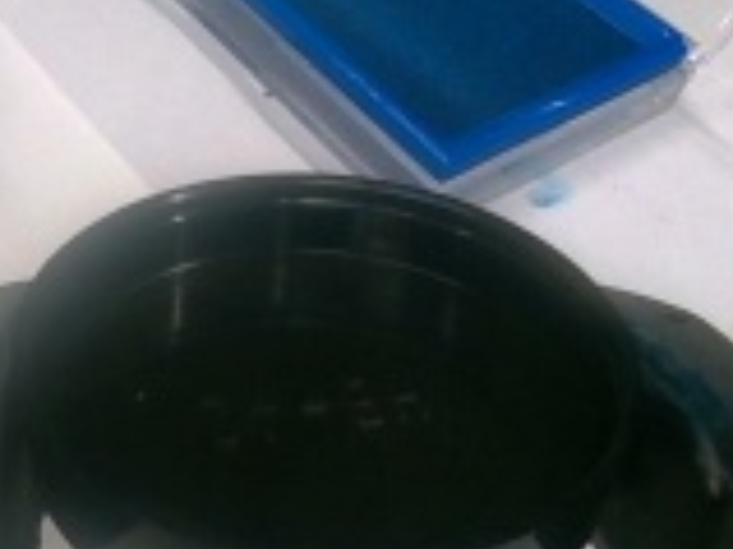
For this image, determine the depth of the round black cap seen at (315, 422). Reply in plain English.
Answer:
It's 10.2 centimetres away.
Roughly how far is the spot at pixel (20, 320) from the round black cap seen at (315, 422) in the actual scene? Reply in plain English.
Answer:
roughly 3.1 centimetres
Determine whether the spot at pixel (463, 265) is located at a distance greater than 7 centimetres from the camera. True or false?
Answer:
True.
Is the spot at pixel (159, 62) nearer to the point the photo was taken from than the spot at pixel (20, 320)? True or false?
Answer:
False.
Estimate the camera's range to the spot at pixel (57, 348). Reply in plain English.
Answer:
Looks like 9.6 centimetres.
The spot at pixel (712, 375) is how far from the camera? Reply in plain English.
Answer:
Somewhere near 9.0 centimetres.
